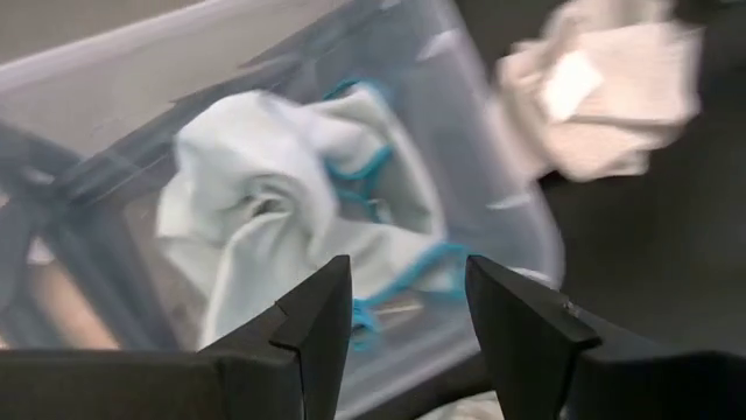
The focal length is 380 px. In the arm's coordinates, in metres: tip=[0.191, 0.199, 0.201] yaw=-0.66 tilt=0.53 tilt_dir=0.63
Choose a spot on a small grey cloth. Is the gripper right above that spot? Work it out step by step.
Small grey cloth: at (625, 121)
Going straight down, the gripper lands at: (349, 276)
Error right in the picture ~ 0.220 m
Error up in the picture ~ 0.125 m
Picture right, in the arm's axes = (cos(yaw), sin(yaw)) = (cos(-0.66), sin(-0.66)) = (0.790, -0.613)
Picture up, in the arm's axes = (-sin(yaw), cos(yaw)) = (0.613, 0.790)
Move = error right * picture right + error up * picture up = 0.220 * (0.790, -0.613) + 0.125 * (0.613, 0.790) = (0.250, -0.036) m
Target = tip + move = (0.191, 0.199) + (0.250, -0.036) = (0.441, 0.163) m
Length of the move = sqrt(0.250**2 + (-0.036)**2) = 0.253 m
Lined up (within 0.02 m)? 0.253 >= 0.02, so no
